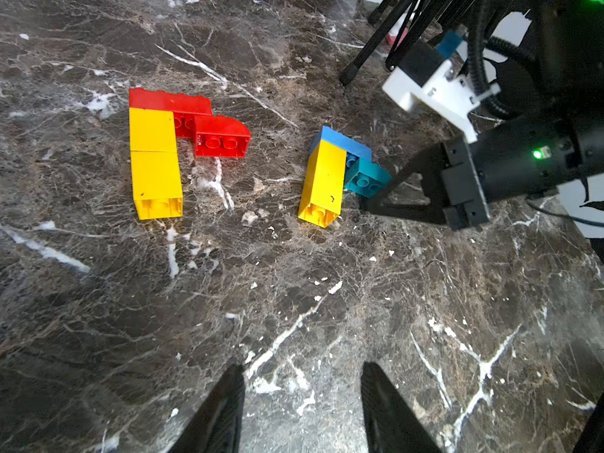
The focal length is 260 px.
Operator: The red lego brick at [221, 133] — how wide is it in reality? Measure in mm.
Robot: The red lego brick at [221, 133] is roughly 49 mm across.
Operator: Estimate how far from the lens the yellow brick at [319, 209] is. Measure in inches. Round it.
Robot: Seen from the camera, the yellow brick at [319, 209] lies at a depth of 10 in.
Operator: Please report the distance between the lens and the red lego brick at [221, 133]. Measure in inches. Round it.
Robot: The z-distance from the camera to the red lego brick at [221, 133] is 9 in.
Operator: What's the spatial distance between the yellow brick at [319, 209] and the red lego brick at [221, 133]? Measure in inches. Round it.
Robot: The red lego brick at [221, 133] lies at a distance from the yellow brick at [319, 209] of about 4 in.
